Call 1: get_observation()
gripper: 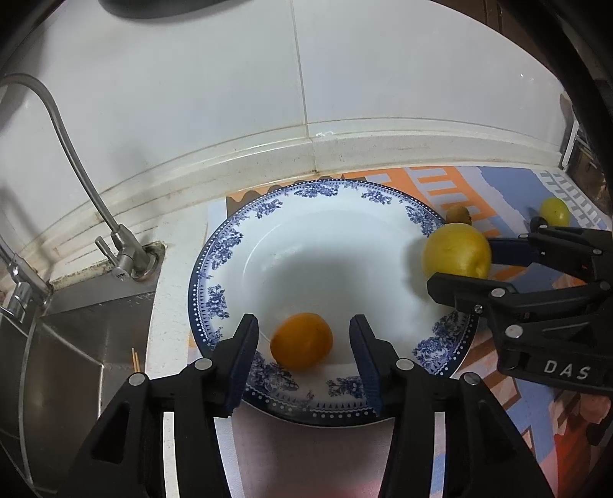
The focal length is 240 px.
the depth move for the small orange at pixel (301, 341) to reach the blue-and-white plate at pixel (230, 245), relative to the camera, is farther
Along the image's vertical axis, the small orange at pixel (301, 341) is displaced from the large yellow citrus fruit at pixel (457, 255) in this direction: down.
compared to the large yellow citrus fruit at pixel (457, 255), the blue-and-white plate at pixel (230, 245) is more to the left in this shot.
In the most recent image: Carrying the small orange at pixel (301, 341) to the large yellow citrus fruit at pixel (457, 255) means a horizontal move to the right in the frame.
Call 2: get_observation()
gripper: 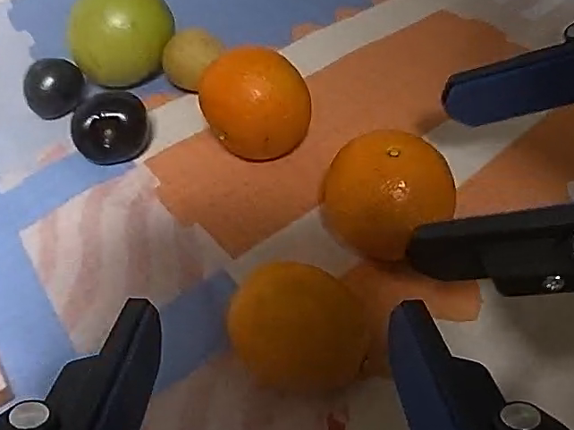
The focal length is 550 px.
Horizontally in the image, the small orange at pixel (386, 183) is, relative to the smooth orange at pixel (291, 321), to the right.
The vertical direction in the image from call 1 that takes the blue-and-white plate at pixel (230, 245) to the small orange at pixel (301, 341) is down.
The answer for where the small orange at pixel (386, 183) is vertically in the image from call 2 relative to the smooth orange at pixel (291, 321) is up.
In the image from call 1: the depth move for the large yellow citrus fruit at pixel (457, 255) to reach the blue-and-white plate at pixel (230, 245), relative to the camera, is farther
